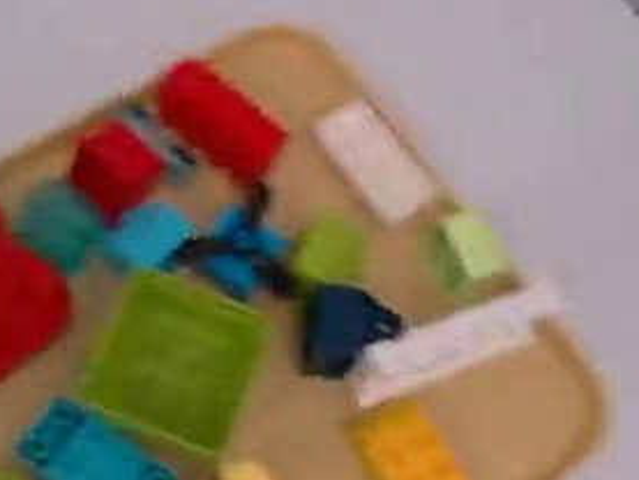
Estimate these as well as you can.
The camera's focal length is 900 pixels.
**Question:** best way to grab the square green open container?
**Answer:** pinch one of its side walls

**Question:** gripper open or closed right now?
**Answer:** can't tell, gripper isn't in view

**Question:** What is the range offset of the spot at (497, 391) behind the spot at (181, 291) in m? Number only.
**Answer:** 0.061

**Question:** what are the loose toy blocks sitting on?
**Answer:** a tan tray

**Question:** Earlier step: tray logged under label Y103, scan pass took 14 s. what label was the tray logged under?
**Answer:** The tray was logged under label Y103.

